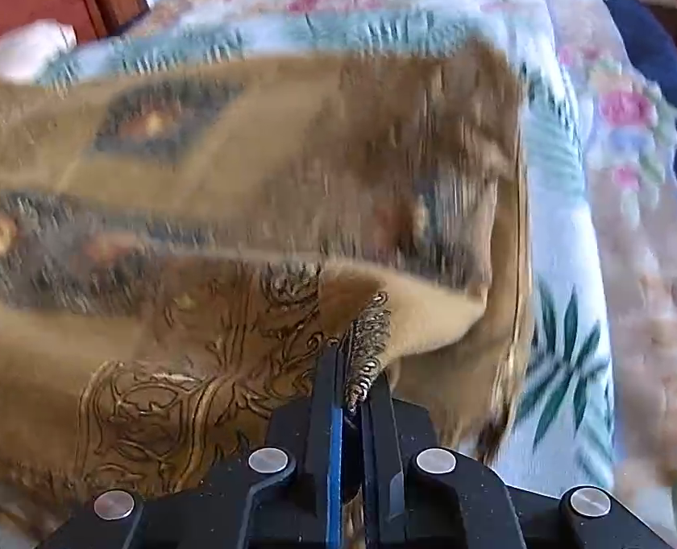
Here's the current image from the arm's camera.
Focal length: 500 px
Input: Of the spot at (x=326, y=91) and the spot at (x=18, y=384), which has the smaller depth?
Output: the spot at (x=18, y=384)
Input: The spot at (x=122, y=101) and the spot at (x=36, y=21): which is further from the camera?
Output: the spot at (x=36, y=21)
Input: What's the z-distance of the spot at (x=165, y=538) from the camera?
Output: approx. 0.068 meters
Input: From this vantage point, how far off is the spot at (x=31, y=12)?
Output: approx. 1.004 meters
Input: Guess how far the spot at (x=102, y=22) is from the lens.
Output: approx. 1.276 meters
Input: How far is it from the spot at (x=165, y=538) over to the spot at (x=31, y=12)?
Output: approx. 1.414 meters
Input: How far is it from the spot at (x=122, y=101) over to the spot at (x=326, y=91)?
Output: approx. 0.157 meters
